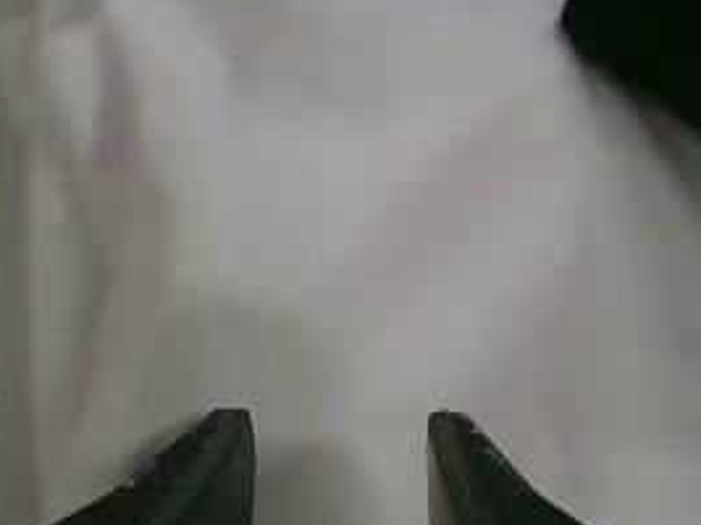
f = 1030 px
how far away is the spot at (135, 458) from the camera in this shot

15.4 cm.

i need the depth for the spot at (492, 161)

19.5 cm.

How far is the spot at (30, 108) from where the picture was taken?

15.3 cm.

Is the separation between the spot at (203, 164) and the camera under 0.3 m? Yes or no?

Yes.

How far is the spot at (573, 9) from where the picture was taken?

20.5 cm.

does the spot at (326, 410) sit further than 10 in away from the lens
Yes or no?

No.

